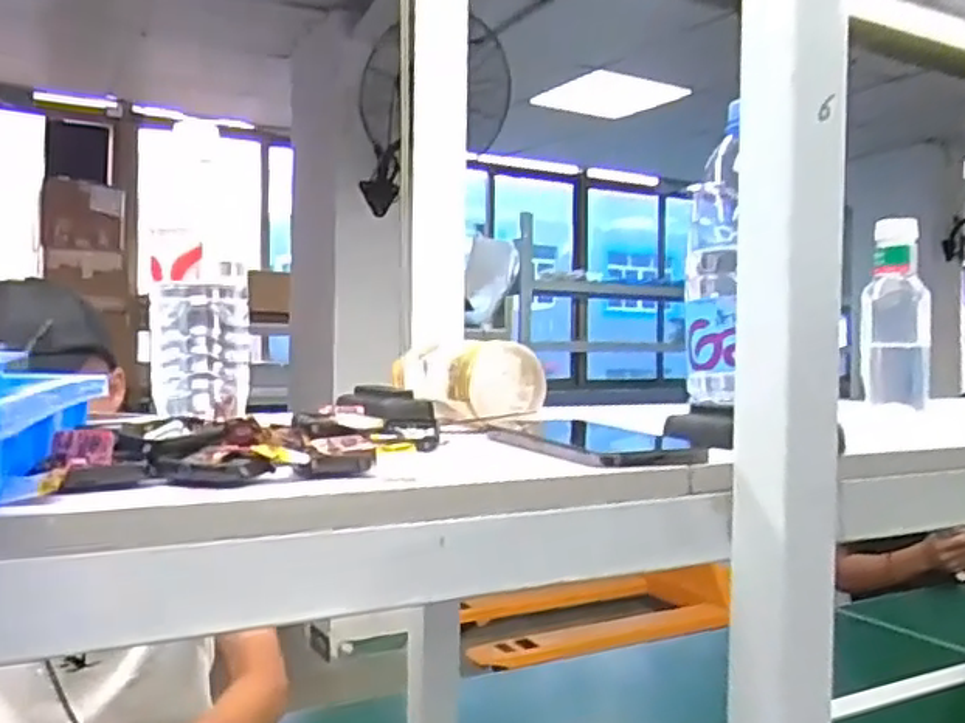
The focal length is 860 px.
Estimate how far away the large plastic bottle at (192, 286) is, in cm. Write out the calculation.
Edge pixels: (198, 121), (198, 416)
Actual span ≈ 21.9 cm
Apparent span = 416 − 121 = 295 px
Depth = focal length × actual span ÷ apparent span = 860 × 21.9 ÷ 295 = 63.8 cm
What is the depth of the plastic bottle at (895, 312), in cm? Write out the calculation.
Edge pixels: (896, 217), (896, 403)
Actual span ≈ 19.5 cm
Apparent span = 403 − 217 = 186 px
Depth = focal length × actual span ÷ apparent span = 860 × 19.5 ÷ 186 = 90.2 cm
